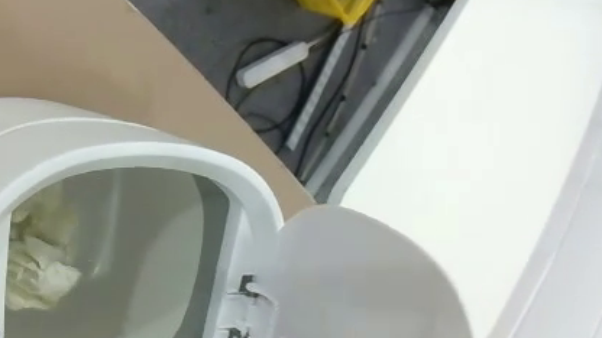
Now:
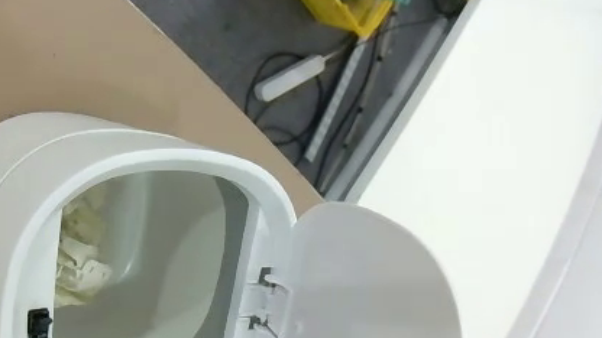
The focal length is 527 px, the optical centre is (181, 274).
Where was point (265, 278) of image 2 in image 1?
[247, 286]
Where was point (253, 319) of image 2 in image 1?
[233, 332]
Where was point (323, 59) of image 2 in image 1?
[307, 46]
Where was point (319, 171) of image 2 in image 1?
[300, 159]
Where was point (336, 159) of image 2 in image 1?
[317, 148]
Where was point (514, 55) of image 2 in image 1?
[507, 47]
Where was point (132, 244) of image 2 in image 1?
[102, 242]
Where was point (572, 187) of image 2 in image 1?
[559, 182]
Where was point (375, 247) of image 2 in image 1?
[376, 261]
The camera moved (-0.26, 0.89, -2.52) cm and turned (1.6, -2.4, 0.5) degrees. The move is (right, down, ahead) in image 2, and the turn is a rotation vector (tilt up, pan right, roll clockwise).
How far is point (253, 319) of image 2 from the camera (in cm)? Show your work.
In image 1: (233, 332)
Lens distortion: small
With the camera's turn undone = (233, 332) rotated by (-1.6, 2.4, -0.5) degrees = (256, 347)
Shift in y = 347 - 319 = 28 px
Pixels from centre = 347 - 274 = 73 px
Depth = (focal length * move down - pixels from centre * move ahead) / shift = (527 * 0.89 - 73 * (-2.52)) / 28 = (469.03 - (-183.96)) / 28 = 652.99 / 28 = 23.3 cm
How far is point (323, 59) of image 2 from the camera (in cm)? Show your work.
In image 1: (307, 46)
Lens distortion: too large to triangulate
Depth ~ 146.2 cm
